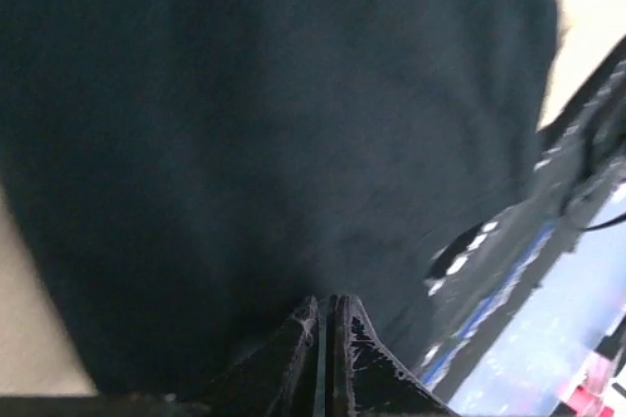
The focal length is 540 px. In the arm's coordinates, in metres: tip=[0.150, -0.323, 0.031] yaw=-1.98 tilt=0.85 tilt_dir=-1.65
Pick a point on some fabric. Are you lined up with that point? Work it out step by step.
Fabric: at (256, 73)
Spot straight below the gripper: (287, 275)
Offset right in the picture: about -0.005 m
Offset up in the picture: about 0.061 m
Picture right, in the arm's axes = (cos(yaw), sin(yaw)) = (cos(-1.98), sin(-1.98)) = (-0.398, -0.917)
Picture up, in the arm's axes = (-sin(yaw), cos(yaw)) = (0.917, -0.398)
Move = offset right * picture right + offset up * picture up = -0.005 * (-0.398, -0.917) + 0.061 * (0.917, -0.398) = (0.058, -0.020) m
New position = tip + move = (0.150, -0.323) + (0.058, -0.020) = (0.208, -0.343) m
Distance to move = sqrt(0.058^2 + (-0.020)^2) = 0.061 m
Lined up (within 0.02 m)? 0.061 >= 0.02, so no
